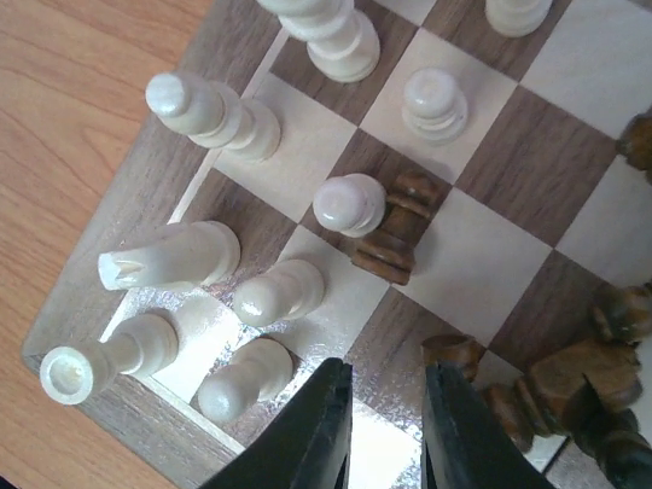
Prompt: Gripper vs the board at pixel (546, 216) in the camera picture: move up or move down to point straight at it?
Response: Up

Prompt: Would you say the board is left or right of the gripper?
Response: Right

Prompt: tcp to the board along the approach axis, how far
Answer in cm.
Response: Approximately 3.6 cm

